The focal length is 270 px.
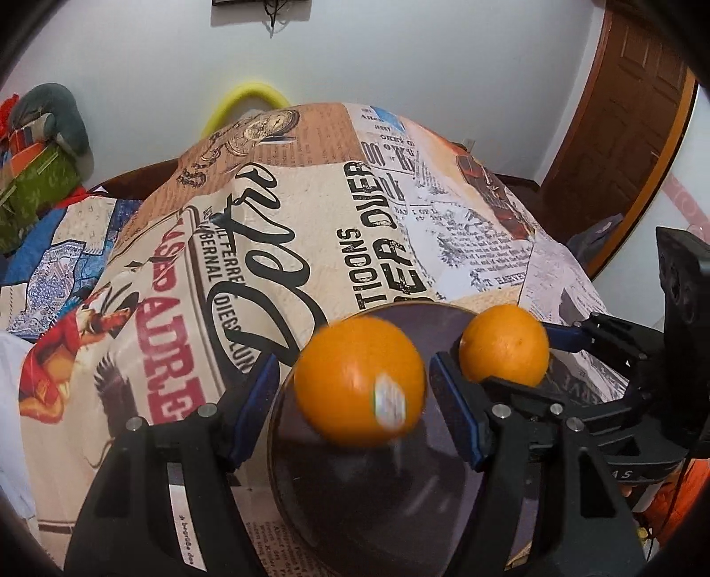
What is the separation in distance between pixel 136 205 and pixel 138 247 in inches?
18.06

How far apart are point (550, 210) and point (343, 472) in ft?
7.654

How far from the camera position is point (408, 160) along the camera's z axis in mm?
396

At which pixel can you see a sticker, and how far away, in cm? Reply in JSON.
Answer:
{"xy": [390, 403], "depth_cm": 10.3}

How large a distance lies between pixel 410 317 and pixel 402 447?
0.085m

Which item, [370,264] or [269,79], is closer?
[370,264]

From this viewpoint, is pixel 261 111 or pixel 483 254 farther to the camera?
pixel 261 111

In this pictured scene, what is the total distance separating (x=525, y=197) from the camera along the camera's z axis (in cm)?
174.5

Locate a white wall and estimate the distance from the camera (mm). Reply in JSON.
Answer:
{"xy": [400, 53], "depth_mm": 928}

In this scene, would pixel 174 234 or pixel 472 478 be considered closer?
pixel 472 478

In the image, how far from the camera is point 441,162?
430mm

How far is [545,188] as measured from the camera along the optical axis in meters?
1.725

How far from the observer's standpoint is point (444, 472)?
0.425 feet

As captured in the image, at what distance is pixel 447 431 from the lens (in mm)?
147

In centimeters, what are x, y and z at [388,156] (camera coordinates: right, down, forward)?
(4.9, -19.8, 38.2)

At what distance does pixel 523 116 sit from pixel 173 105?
204.3 cm

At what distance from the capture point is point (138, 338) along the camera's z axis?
0.465 ft

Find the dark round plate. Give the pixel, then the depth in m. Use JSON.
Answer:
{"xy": [355, 497], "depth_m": 0.113}

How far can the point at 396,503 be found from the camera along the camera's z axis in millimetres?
115

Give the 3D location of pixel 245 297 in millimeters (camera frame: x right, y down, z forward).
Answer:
(-86, 8, 199)
